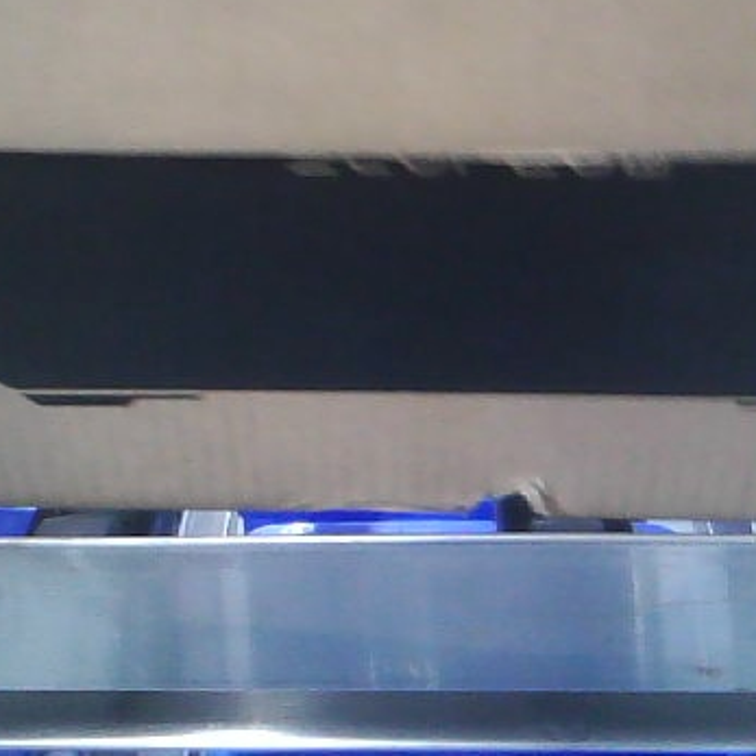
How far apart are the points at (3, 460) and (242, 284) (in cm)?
8.8
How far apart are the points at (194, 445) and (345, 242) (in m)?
0.074
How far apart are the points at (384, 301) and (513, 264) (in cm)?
3.2
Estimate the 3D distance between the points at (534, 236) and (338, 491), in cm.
9.3
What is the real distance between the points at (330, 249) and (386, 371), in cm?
3.8
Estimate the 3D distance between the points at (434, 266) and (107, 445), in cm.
10.1
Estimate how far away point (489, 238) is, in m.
0.246
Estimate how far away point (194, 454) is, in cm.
28.2
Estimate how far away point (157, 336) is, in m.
0.262
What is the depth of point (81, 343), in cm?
26.3
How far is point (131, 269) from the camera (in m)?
0.252
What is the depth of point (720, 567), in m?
0.294
